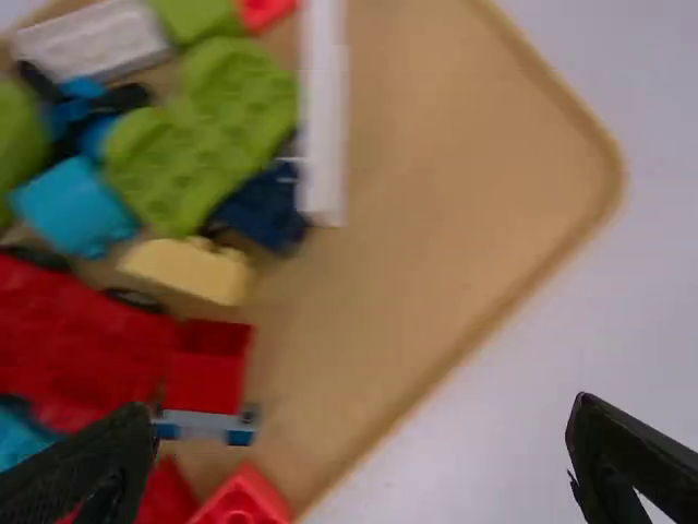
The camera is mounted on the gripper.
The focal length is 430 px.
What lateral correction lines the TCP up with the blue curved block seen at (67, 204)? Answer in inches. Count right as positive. -5.0
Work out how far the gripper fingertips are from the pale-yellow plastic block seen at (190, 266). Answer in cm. 11.7
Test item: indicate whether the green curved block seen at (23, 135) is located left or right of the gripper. left
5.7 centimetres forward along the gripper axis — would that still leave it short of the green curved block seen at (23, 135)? Yes
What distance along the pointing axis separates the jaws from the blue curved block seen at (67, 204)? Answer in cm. 10.5
